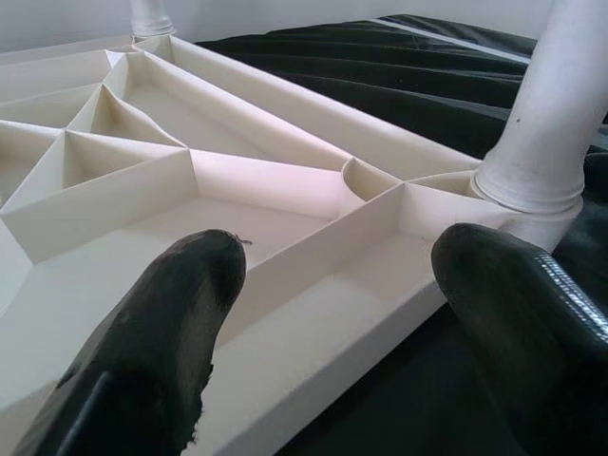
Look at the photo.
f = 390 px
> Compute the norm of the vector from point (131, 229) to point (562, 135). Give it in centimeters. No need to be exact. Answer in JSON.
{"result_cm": 23}
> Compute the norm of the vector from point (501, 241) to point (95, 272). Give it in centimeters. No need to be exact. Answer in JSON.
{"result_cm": 19}
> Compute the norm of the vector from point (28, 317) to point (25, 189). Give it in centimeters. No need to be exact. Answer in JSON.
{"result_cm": 7}
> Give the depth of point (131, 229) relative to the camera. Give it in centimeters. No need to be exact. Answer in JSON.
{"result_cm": 22}
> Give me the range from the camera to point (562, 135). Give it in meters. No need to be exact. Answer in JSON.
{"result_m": 0.18}
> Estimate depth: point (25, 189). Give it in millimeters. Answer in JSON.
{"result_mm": 199}
